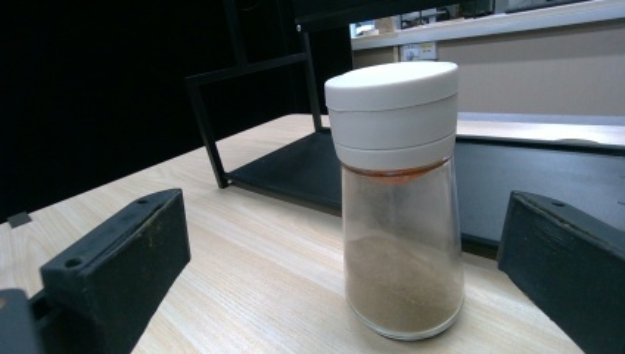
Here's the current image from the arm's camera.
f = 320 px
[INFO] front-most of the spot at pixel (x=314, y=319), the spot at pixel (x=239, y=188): The spot at pixel (x=314, y=319)
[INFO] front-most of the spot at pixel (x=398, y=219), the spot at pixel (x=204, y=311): The spot at pixel (x=398, y=219)
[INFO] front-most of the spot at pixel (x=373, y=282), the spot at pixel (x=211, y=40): The spot at pixel (x=373, y=282)
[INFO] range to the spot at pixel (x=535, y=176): 11.3 in
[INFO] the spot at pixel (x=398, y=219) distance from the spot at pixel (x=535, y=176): 8.5 in
